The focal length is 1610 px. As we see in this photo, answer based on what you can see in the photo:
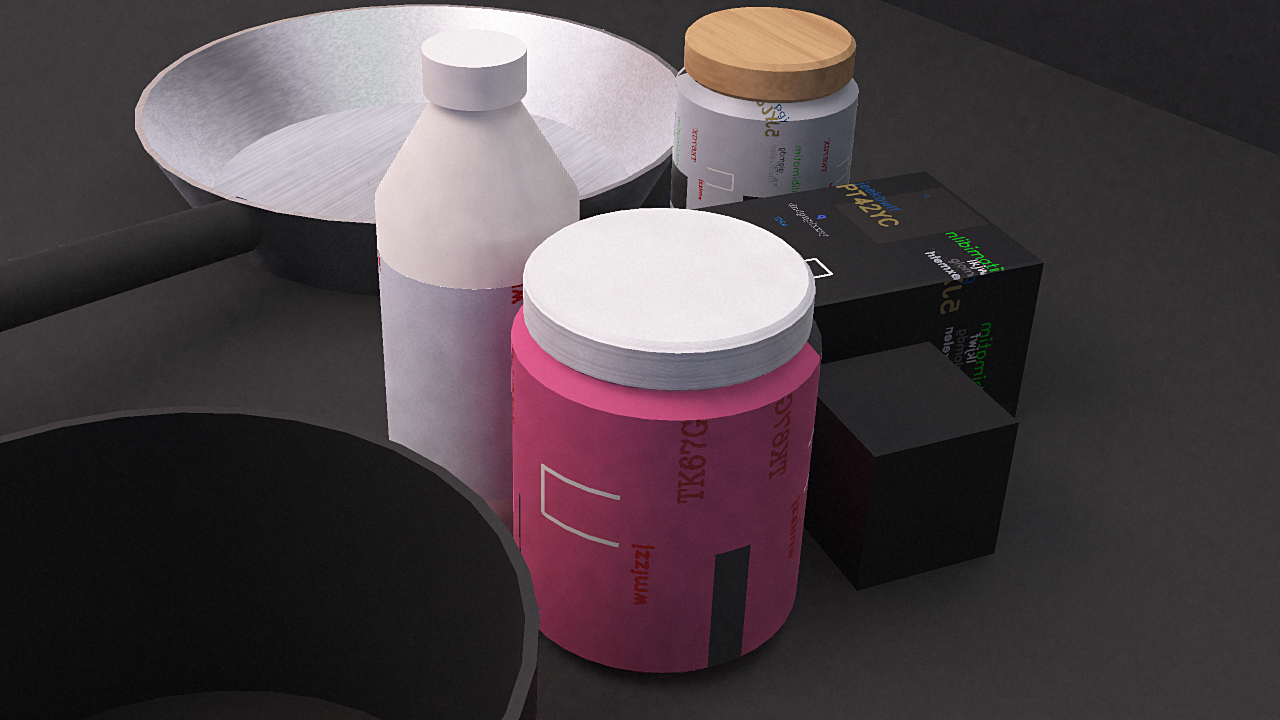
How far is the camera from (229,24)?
89.5 centimetres

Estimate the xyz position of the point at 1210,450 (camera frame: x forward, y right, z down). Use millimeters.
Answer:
(569, 202, 32)

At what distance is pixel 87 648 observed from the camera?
426 millimetres

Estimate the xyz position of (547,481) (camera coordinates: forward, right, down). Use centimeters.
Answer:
(43.7, -2.5, 3.3)

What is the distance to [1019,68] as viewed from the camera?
34.49 inches

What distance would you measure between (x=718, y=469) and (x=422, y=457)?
3.16 inches

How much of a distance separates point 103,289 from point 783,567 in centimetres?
25.7

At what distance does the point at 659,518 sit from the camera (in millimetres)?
426

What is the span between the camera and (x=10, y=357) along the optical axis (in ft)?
1.96

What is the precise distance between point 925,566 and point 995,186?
0.962 feet

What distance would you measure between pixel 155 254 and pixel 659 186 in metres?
0.25

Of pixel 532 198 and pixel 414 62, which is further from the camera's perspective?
pixel 414 62

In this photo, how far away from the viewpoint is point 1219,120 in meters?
0.81

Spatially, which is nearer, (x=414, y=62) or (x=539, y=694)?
(x=539, y=694)

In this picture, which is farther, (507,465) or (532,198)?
(507,465)

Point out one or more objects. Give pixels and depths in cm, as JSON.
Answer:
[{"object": "jar", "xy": [663, 435], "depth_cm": 41.2}, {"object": "cube", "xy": [905, 465], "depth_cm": 47.8}]

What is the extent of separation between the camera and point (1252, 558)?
517 mm

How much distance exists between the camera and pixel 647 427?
41.1cm
